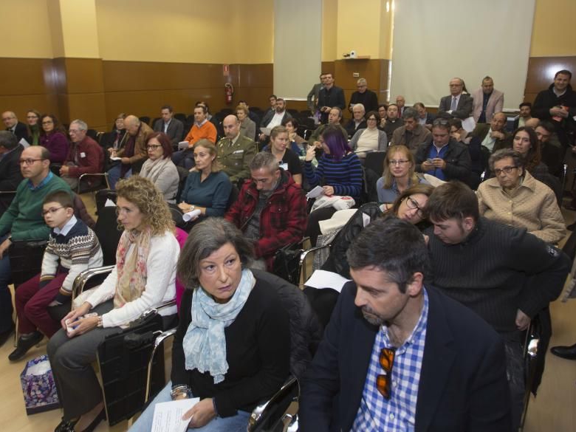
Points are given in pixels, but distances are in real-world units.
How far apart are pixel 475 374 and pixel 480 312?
2.70ft

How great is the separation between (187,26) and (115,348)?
423 inches

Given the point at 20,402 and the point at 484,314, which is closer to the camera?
the point at 484,314

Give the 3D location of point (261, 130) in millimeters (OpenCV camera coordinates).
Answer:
(-460, -1512, 7969)

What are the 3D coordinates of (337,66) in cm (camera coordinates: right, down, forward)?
(115, -343, 1034)

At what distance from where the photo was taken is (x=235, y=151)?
523 centimetres

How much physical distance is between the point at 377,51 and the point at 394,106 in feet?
9.65

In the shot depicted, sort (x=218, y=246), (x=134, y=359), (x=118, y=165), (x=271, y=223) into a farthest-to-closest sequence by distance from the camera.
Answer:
(x=118, y=165)
(x=271, y=223)
(x=134, y=359)
(x=218, y=246)

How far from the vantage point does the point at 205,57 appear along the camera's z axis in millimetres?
11885

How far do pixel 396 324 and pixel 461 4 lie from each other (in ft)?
31.5

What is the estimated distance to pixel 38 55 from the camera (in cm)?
879

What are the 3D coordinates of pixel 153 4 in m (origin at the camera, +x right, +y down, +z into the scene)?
(-3.11, -4.88, 10.48)

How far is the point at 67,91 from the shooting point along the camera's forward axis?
8.91 metres

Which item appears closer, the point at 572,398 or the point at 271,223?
the point at 572,398

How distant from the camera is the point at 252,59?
12.4 metres

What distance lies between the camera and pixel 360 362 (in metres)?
1.42

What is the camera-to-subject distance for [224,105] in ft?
41.3

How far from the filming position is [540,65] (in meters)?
8.53

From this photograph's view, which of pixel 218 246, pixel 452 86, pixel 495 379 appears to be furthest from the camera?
pixel 452 86

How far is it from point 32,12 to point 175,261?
8430 millimetres

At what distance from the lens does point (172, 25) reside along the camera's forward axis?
11.0 m

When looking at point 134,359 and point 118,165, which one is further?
point 118,165

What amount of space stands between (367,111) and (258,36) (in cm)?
494
